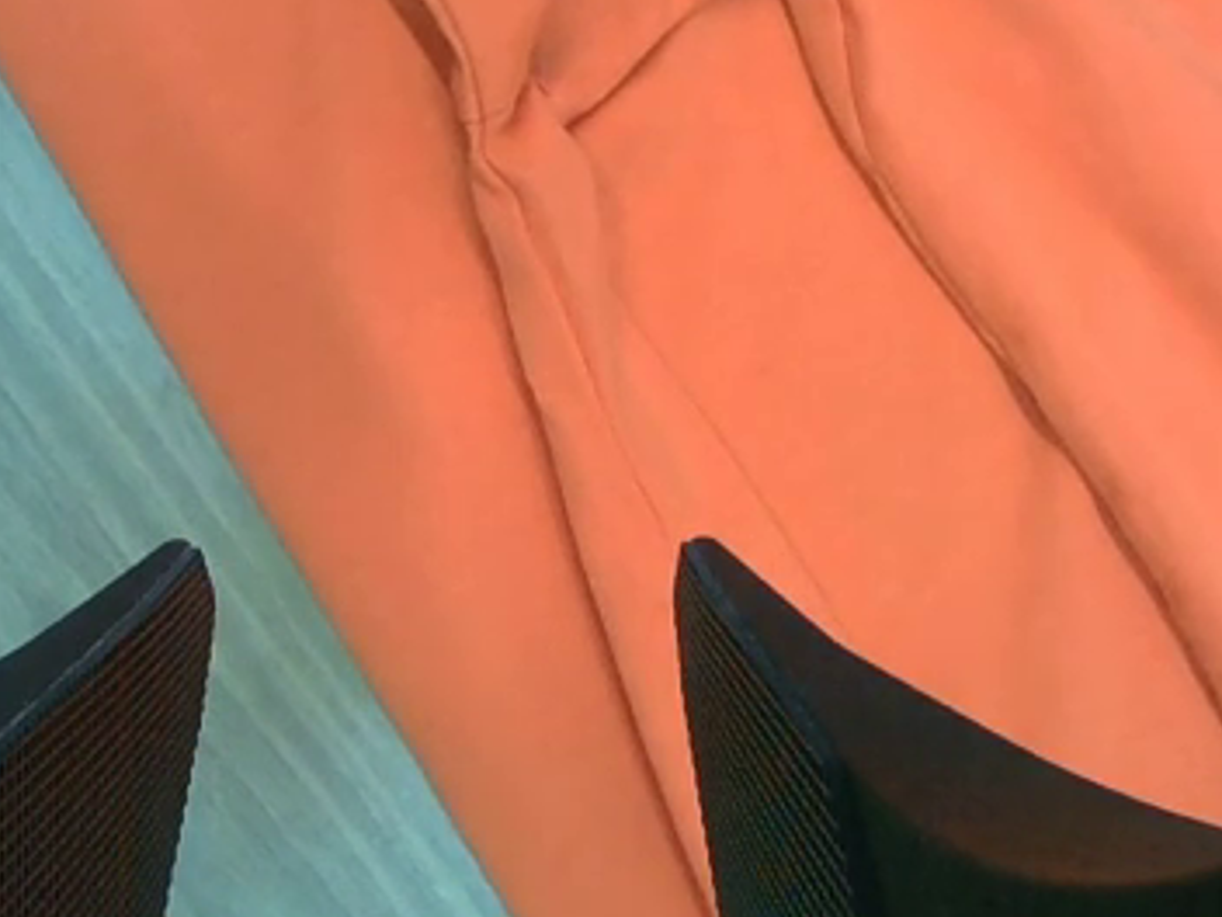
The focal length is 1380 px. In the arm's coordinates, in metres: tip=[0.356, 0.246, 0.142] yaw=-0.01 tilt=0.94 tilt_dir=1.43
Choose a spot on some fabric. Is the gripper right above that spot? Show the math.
Fabric: pixel (637, 64)
Spot straight below the gripper: (353, 529)
Error right in the image: about 0.056 m
Error up in the image: about 0.092 m
Image right, in the arm's axes = (cos(yaw), sin(yaw)) = (cos(-0.01), sin(-0.01)) = (1.000, -0.010)
Image up, in the arm's axes = (-sin(yaw), cos(yaw)) = (0.010, 1.000)
Move = error right * image right + error up * image up = 0.056 * (1.000, -0.010) + 0.092 * (0.010, 1.000) = (0.057, 0.091) m
Goal = tip + move = (0.356, 0.246) + (0.057, 0.091) = (0.413, 0.337) m
Length of the move = sqrt(0.057^2 + 0.091^2) = 0.107 m
Lined up (within 0.02 m)? 0.107 >= 0.02, so no
